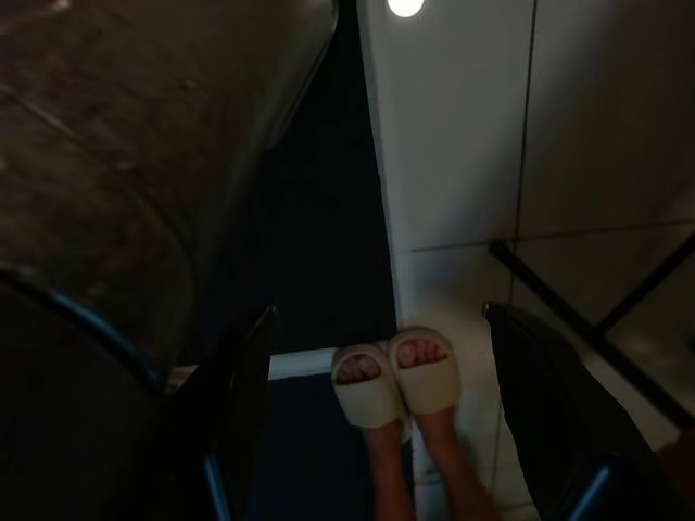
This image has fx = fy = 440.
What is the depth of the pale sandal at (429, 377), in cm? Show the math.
Physical span ≈ 13.3 cm
Endpoints: (411, 329), (441, 409)
Span in pixels = √((441 − 411)² + (409 − 329)²) = 85 px
Depth = focal length × physical span / span in pixels = 440 × 13.3 / 85 = 68.8 cm
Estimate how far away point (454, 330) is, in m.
0.686
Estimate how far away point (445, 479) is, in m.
0.659
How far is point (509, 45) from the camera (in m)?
0.498
